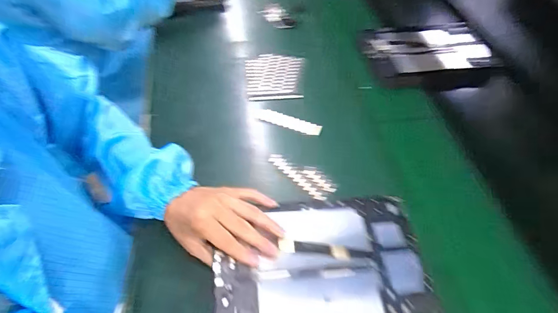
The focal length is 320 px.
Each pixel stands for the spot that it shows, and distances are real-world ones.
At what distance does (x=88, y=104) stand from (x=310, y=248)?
0.316 m

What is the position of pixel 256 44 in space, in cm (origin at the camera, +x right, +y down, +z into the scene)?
(-5.0, -24.7, 70.4)

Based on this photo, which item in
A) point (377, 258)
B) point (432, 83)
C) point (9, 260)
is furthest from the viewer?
point (432, 83)

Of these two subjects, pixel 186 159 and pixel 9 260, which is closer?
pixel 9 260

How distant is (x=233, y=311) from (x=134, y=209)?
0.564 feet

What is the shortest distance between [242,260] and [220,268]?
0.083ft

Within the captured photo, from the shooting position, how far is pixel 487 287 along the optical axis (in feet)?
1.838

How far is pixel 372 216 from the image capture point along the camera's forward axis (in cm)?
40.1

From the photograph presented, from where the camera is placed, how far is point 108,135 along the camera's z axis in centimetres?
38.0

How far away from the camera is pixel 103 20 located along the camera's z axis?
0.607 m

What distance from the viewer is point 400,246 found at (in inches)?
15.17

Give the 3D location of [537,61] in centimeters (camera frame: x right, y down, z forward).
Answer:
(68.3, -25.2, 84.3)

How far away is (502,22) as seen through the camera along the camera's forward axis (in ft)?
3.019

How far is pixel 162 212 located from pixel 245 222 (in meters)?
0.102

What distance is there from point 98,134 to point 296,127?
0.939 feet

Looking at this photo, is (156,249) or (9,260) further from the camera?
(156,249)

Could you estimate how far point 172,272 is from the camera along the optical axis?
393 millimetres

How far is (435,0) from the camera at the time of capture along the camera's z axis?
91.1 cm

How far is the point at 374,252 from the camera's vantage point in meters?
0.377

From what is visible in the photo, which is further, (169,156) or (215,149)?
(215,149)

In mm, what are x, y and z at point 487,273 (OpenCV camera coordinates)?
(372, 209, 569)

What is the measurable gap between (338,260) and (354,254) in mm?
22

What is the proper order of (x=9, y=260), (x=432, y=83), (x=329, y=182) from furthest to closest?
(x=432, y=83)
(x=329, y=182)
(x=9, y=260)
